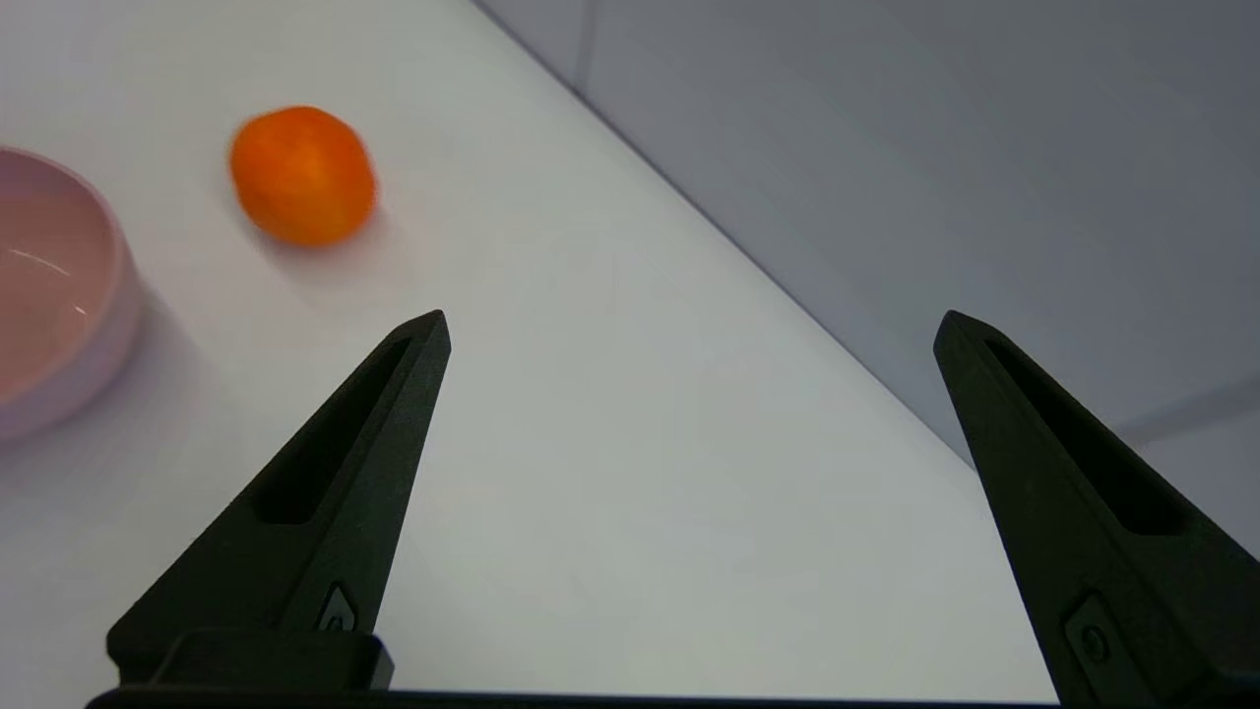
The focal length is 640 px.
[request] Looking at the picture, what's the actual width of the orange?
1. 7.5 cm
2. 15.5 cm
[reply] 1
